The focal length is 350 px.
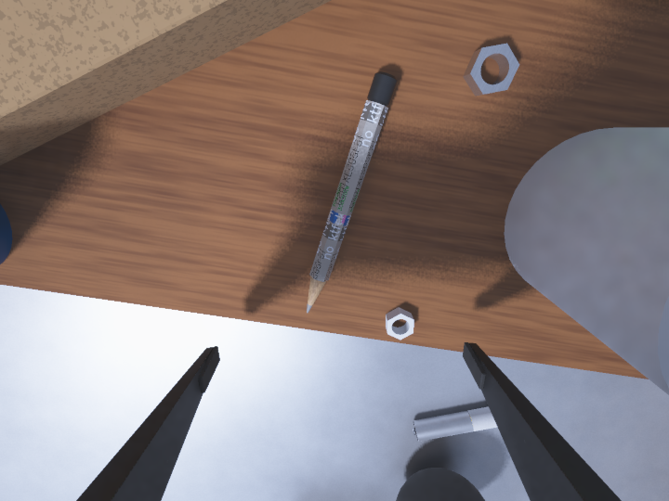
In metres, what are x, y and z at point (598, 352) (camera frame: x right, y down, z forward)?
(0.139, 0.053, 0.184)

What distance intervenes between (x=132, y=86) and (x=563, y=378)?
0.24m

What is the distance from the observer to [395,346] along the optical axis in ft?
0.60

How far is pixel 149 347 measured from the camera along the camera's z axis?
184mm

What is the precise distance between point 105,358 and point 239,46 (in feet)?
0.55

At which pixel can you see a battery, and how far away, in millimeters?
[453, 424], 189 millimeters

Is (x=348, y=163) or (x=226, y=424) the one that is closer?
(x=348, y=163)

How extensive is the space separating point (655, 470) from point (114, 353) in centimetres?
32.1

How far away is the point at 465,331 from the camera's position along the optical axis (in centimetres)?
18.0

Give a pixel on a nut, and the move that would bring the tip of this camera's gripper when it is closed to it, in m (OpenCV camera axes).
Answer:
(401, 329), offset (0.031, -0.005, 0.020)

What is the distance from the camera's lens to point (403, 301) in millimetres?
174

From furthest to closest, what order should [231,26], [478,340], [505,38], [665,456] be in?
[665,456]
[478,340]
[505,38]
[231,26]

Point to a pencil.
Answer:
(351, 181)

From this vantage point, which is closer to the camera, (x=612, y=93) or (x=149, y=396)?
(x=612, y=93)

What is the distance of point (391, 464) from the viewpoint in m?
0.21

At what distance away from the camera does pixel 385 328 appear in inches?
7.06

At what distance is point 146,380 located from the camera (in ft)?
0.63

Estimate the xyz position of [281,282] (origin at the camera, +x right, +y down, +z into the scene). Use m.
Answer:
(-0.026, 0.016, 0.171)

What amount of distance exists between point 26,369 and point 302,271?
6.36 inches

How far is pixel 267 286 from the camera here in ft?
0.56
